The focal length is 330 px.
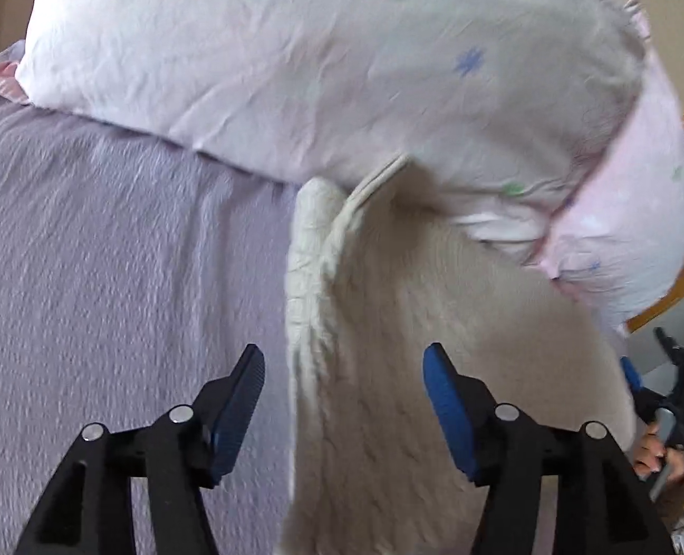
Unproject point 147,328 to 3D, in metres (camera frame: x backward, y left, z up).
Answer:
(-0.118, 0.082, -0.021)

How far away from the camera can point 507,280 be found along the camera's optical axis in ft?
0.96

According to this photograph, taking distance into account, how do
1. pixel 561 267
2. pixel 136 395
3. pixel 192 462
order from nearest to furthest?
pixel 192 462
pixel 136 395
pixel 561 267

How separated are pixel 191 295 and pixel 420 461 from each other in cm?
14.0

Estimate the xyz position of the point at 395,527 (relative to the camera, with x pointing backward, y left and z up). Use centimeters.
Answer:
(-11.7, -2.5, -11.7)

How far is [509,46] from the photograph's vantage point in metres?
0.14

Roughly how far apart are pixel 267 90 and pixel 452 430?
0.548ft

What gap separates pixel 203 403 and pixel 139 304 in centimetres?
7.1

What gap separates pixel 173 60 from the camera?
0.12 meters

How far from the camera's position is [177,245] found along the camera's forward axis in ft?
0.48

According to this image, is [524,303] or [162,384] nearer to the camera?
[162,384]

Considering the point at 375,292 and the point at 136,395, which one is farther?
the point at 375,292

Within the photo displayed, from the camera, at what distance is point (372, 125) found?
0.545 ft

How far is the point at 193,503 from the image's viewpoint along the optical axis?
0.05 meters

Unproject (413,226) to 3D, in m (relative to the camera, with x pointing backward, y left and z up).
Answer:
(-0.236, -0.053, 0.038)

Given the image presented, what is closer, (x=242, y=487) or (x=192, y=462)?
(x=192, y=462)

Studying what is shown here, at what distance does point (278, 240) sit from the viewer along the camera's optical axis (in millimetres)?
178

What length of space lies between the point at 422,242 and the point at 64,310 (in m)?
0.23

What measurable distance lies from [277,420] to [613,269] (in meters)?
0.45

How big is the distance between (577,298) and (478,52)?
1.384 ft

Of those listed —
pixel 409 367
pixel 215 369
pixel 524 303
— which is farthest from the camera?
pixel 524 303

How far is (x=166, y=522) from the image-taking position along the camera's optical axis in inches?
1.60

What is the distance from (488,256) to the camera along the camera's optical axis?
28.1 cm
